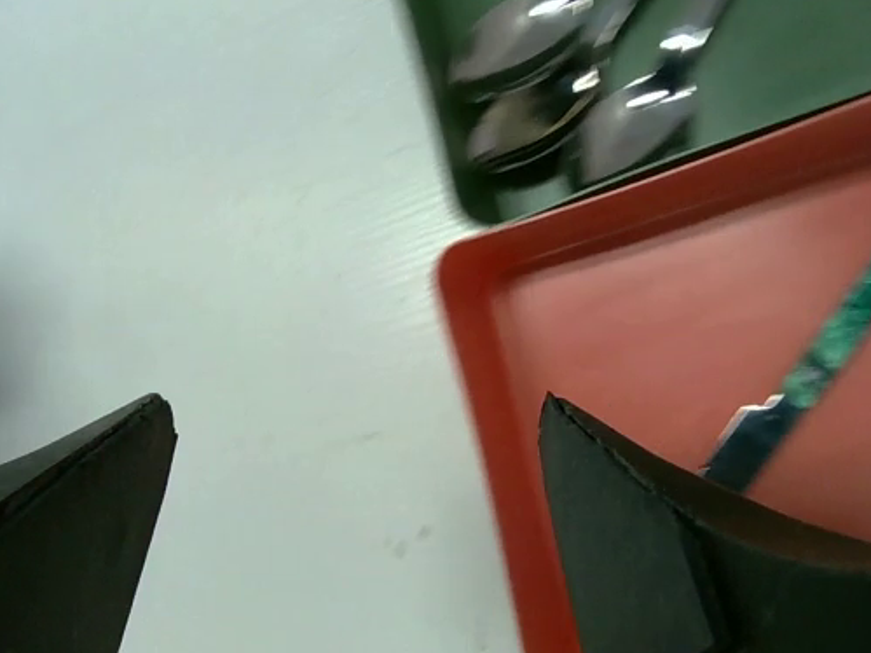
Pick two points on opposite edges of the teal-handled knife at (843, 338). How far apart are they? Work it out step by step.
Real span ≈ 1.5 cm
Edges: (824, 323), (858, 350)
Apparent span = √((858 - 824)² + (350 - 323)²) = 43 px
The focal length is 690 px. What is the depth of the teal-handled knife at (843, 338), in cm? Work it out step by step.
Depth = focal length · real span / apparent span = 690 · 1.5 / 43 = 24.1 cm
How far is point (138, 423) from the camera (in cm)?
12.7
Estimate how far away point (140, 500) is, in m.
0.128
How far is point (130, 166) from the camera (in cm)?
41.5
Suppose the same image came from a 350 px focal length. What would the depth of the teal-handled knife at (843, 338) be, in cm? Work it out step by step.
Depth = focal length · real span / apparent span = 350 · 1.5 / 43 = 12.2 cm
